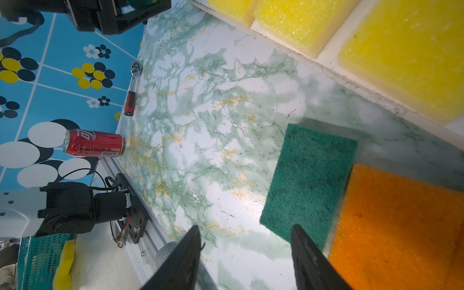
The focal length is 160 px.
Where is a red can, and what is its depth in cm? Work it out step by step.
Location: (84, 142)
Opposite edges: (92, 156), (94, 131)
Size in the image = √((94 − 92)² + (156 − 131)²) = 25 px
Physical size ≈ 6.4 cm
Distance = focal length × physical size / size in the image = 160 × 6.4 / 25 = 41.0 cm
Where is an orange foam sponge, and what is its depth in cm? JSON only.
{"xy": [402, 216], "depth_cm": 12.5}
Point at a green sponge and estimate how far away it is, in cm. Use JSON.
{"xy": [316, 157], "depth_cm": 16.6}
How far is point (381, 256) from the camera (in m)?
0.129
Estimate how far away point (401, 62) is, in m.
0.087
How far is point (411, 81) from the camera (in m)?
0.085
